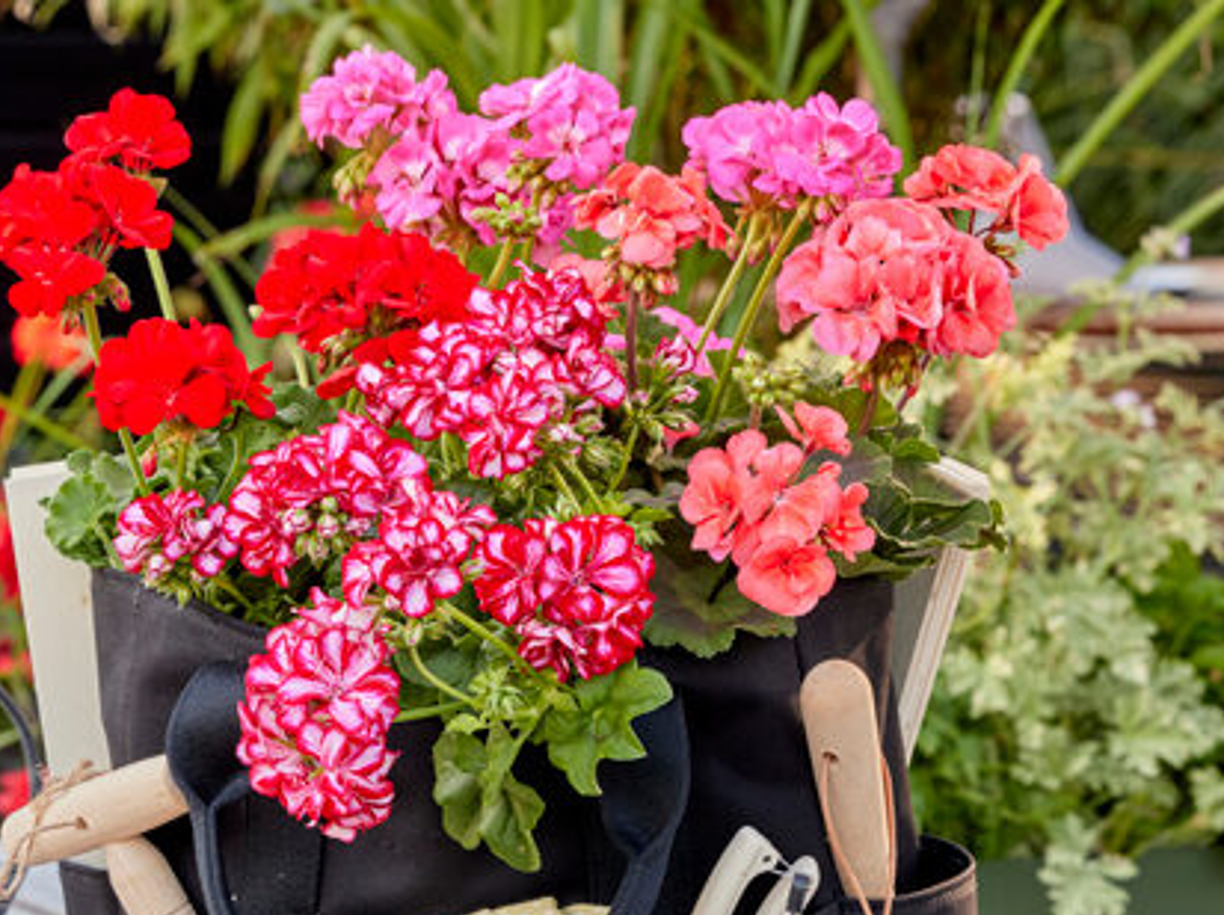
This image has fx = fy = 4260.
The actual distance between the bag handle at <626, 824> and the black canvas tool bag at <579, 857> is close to 0.05 m.
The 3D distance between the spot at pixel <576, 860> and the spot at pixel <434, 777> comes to 0.07 m.
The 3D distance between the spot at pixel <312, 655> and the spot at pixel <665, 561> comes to 0.17 m.
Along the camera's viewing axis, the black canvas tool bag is 1.83 m out.
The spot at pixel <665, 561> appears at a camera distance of 1.81 m.
